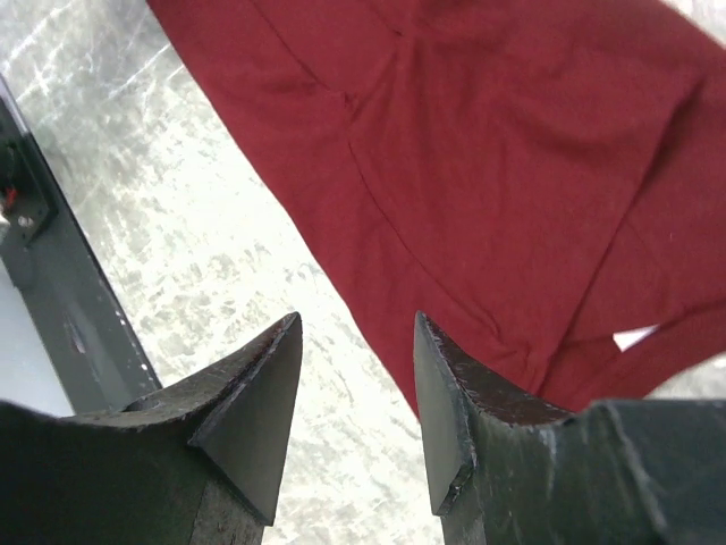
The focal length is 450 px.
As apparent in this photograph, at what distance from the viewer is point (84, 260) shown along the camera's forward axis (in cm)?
46.0

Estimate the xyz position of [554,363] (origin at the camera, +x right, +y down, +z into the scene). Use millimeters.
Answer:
(106, 55, 259)

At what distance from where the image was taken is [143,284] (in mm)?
423

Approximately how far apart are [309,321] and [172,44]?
0.291 meters

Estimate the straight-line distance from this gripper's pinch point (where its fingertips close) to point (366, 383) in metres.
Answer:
0.178

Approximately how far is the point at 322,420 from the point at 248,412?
0.257 meters

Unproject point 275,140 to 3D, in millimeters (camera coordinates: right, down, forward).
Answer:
(-76, -102, 350)

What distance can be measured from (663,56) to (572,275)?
0.410 ft

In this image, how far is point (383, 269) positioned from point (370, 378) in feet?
0.255

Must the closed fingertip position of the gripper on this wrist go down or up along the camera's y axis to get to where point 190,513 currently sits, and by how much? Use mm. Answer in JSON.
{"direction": "down", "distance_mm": 18}

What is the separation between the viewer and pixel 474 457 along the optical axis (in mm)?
61

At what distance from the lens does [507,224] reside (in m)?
0.271

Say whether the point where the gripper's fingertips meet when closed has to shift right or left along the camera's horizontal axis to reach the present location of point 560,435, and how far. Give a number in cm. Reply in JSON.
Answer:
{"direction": "right", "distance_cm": 2.3}

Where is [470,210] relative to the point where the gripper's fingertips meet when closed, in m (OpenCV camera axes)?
(0.067, -0.056, 0.132)

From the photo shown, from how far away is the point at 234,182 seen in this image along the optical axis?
0.374 meters

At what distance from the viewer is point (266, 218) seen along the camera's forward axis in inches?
14.10

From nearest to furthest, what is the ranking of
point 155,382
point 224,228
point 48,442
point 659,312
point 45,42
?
point 48,442, point 659,312, point 224,228, point 155,382, point 45,42

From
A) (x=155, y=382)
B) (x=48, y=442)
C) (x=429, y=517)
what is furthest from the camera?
(x=155, y=382)

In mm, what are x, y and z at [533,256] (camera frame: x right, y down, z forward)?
(96, -8, 264)

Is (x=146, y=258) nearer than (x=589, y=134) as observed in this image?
No

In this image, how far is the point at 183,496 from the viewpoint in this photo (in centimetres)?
6.2

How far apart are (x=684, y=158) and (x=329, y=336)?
0.800ft

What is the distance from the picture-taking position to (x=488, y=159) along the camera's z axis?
27.7 cm

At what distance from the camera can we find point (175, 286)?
403 millimetres

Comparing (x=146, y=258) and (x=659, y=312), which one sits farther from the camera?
(x=146, y=258)

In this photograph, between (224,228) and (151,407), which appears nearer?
(151,407)

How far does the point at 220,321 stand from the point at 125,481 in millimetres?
342
